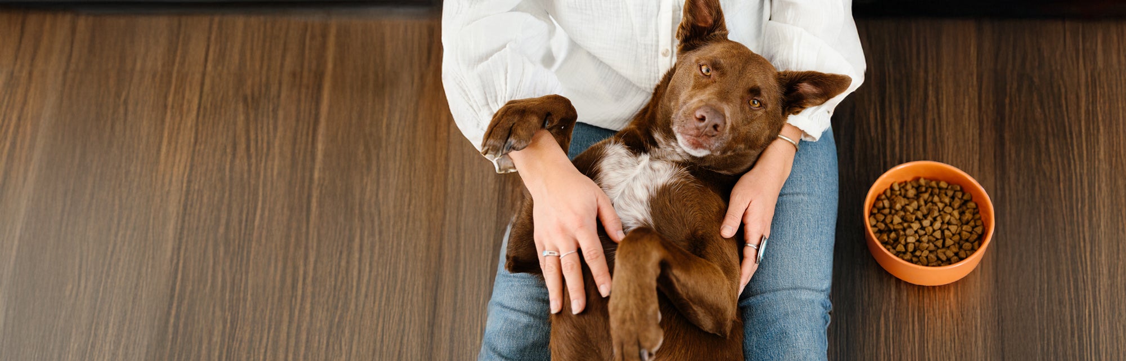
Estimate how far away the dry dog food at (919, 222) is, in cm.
209.0
